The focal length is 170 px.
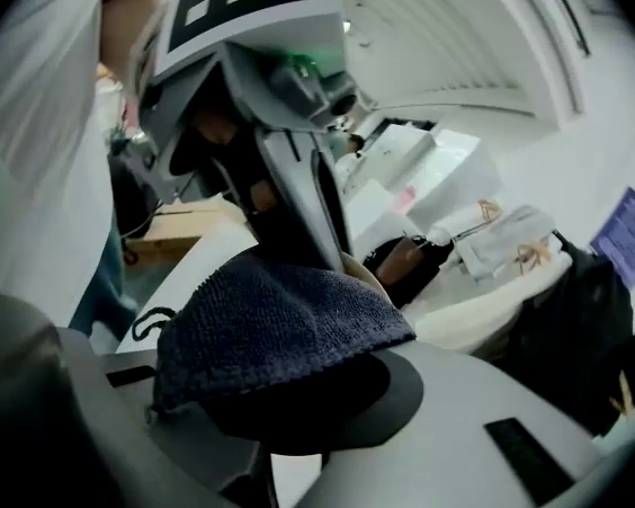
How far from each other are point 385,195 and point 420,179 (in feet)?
0.911

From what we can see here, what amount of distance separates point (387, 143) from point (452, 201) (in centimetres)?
90.6

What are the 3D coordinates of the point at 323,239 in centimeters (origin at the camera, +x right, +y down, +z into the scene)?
(0.4, -0.8, 9.6)

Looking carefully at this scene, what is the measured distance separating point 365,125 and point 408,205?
4.309 metres

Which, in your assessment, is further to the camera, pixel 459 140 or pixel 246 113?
pixel 459 140

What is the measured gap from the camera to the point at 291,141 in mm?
80

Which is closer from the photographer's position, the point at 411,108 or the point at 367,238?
the point at 367,238

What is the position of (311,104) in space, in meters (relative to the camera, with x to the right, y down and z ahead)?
(-0.003, -0.082, 0.073)

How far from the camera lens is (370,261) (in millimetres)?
1066

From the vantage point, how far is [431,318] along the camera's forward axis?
1.663 feet

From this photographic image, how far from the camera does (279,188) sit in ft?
0.248

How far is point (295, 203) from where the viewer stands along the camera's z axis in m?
0.081

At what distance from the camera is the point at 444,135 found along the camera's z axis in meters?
0.899

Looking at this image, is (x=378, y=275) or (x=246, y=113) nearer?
(x=246, y=113)

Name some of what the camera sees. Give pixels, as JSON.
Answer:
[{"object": "dark blue knitted cloth", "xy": [274, 323]}]

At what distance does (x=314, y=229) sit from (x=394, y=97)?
181.59 inches

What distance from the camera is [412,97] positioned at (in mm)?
2153

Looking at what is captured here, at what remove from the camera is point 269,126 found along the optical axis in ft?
0.198
